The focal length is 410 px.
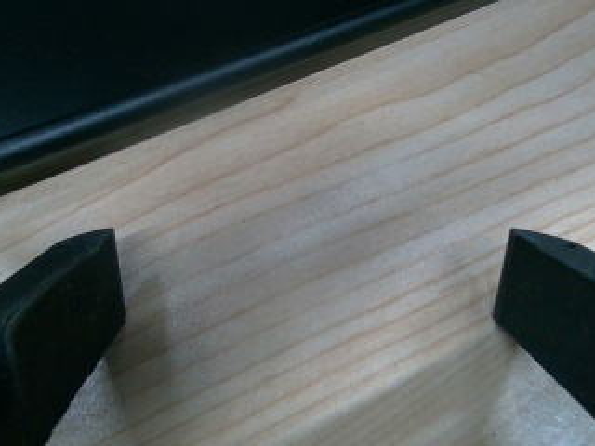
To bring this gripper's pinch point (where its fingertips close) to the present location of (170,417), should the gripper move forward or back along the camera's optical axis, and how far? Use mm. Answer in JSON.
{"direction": "back", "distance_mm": 27}

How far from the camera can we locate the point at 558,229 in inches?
4.53

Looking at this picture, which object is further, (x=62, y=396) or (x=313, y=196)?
(x=313, y=196)

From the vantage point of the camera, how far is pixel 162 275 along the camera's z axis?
0.329 ft

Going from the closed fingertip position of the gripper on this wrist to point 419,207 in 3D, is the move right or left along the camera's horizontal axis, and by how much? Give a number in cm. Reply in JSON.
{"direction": "right", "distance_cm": 3.2}

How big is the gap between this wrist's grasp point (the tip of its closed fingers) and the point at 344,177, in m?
0.024

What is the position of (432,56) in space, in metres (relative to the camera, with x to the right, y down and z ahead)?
(0.046, -0.057, 0.141)

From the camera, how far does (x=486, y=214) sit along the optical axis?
11.5cm

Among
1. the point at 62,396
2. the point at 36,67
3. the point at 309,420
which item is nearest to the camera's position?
the point at 62,396

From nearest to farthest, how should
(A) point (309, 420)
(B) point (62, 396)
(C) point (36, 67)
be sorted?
(B) point (62, 396), (A) point (309, 420), (C) point (36, 67)

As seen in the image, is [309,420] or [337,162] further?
[337,162]

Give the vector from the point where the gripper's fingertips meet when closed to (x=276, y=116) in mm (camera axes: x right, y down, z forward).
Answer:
(-8, -41, 11)

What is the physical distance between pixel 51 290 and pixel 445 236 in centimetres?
9.3

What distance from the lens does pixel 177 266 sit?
0.333 ft

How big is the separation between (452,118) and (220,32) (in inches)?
3.09

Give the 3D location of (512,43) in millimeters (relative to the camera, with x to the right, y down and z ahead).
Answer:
(75, -63, 146)

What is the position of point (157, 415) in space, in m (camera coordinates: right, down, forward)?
(-0.031, 0.043, 0.087)

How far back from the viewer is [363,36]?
0.410 feet

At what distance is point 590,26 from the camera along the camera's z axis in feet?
0.502

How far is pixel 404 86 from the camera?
134 millimetres

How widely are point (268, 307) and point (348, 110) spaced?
6.7 cm

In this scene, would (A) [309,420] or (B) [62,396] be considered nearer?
(B) [62,396]

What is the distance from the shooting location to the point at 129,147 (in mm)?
115

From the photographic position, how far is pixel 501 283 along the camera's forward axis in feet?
0.298

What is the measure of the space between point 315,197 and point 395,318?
0.038 m

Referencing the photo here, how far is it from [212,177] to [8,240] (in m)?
0.056

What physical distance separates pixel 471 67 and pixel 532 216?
5.6 centimetres
